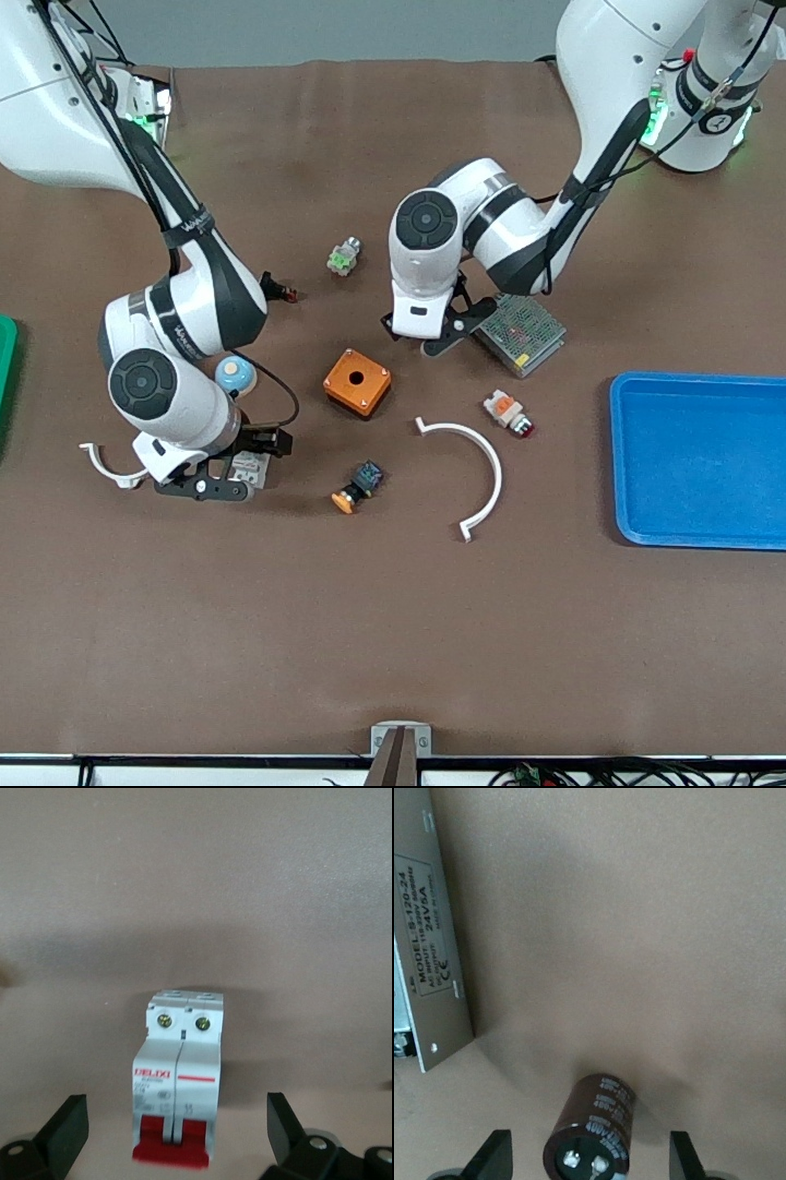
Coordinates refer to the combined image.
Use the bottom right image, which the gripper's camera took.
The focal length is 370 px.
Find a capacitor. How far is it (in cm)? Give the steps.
Pixel: (591, 1135)
Edge pixels: (552, 1131), (631, 1138)
Size in the image = √((631 - 552)² + (1138 - 1131)²) = 79 px
Physical size ≈ 2.8 cm
Depth = focal length · physical size / size in the image = 370 · 2.8 / 79 = 13.1 cm
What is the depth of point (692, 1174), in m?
0.122
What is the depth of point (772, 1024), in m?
0.151
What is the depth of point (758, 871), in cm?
13.7
